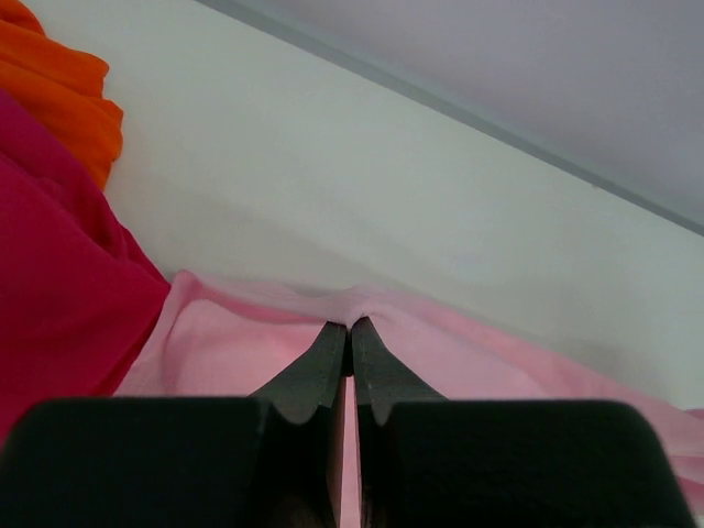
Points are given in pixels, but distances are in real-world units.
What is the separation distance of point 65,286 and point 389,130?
294 mm

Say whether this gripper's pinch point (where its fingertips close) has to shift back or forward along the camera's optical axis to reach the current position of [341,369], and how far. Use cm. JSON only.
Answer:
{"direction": "back", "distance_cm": 5.6}

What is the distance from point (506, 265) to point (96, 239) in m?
0.338

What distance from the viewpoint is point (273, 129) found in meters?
0.352

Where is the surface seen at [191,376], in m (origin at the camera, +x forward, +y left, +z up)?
(0.272, 0.103, -0.067)

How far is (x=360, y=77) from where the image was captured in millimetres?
405

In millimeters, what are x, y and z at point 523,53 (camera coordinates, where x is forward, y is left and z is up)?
(396, -157, 201)

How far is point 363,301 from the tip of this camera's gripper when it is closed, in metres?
0.188

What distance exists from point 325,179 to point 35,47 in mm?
204

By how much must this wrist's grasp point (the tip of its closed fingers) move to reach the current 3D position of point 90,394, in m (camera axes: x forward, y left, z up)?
(0.078, 0.139, -0.049)

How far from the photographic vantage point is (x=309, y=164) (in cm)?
35.7

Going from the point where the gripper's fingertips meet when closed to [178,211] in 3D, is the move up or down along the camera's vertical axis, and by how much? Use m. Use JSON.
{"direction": "up", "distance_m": 0.059}

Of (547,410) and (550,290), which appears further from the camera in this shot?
(550,290)

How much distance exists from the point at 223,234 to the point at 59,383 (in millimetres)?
140

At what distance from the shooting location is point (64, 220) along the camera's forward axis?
0.686 feet

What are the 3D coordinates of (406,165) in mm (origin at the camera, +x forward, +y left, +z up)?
(398, -48, 97)

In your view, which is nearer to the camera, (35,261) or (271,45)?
(35,261)

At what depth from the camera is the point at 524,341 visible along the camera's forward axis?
15.34 inches

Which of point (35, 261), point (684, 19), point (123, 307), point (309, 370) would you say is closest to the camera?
point (309, 370)

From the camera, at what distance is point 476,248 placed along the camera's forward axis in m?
0.403

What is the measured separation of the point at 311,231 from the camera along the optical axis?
341 millimetres

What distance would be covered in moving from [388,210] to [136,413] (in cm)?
35.2

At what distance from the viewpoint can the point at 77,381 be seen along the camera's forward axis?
219 millimetres

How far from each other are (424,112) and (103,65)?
0.276 m

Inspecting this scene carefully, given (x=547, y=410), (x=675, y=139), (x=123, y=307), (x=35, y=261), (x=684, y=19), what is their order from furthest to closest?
(x=675, y=139) > (x=684, y=19) > (x=123, y=307) > (x=35, y=261) > (x=547, y=410)

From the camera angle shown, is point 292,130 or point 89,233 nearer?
point 89,233

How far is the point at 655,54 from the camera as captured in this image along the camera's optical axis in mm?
379
